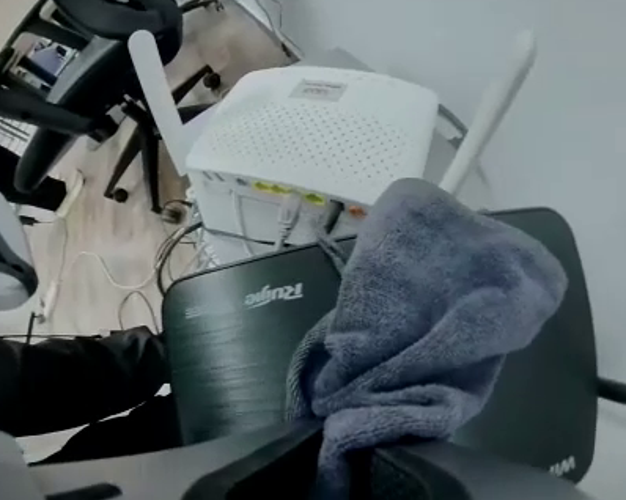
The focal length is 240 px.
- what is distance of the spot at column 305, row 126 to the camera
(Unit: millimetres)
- Roughly 165 millimetres.
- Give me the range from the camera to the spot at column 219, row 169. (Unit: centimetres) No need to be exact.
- Close to 18 centimetres.
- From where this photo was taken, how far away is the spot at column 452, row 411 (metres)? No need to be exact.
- I'd say 0.07 metres.
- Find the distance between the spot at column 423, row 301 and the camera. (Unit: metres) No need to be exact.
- The spot at column 423, row 301 sits about 0.09 metres away.
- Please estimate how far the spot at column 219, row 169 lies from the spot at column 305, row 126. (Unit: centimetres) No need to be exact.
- Just about 7 centimetres.
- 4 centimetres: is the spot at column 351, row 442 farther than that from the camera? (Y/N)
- Y
